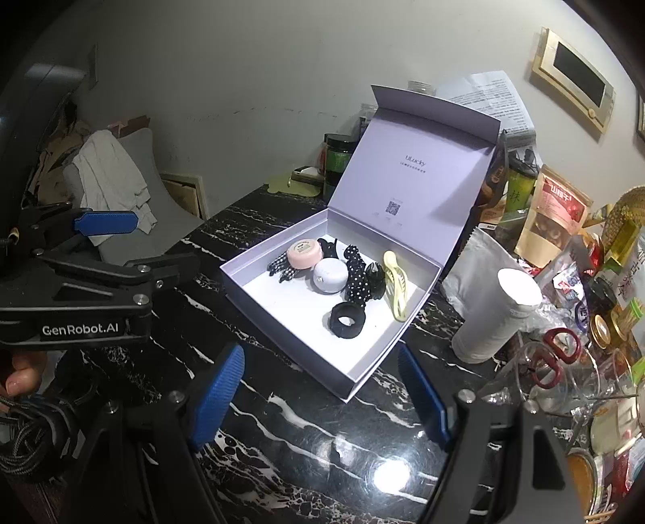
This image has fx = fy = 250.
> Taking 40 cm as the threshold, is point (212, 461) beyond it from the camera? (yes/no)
No
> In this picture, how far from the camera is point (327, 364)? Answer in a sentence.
Point (327, 364) appears at a camera distance of 22.9 cm.
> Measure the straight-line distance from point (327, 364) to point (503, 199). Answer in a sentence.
Point (327, 364) and point (503, 199) sit about 32.5 cm from each other.
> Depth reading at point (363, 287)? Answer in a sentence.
Along the camera's viewing axis, point (363, 287) is 33.3 cm out.
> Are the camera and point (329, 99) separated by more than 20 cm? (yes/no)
Yes
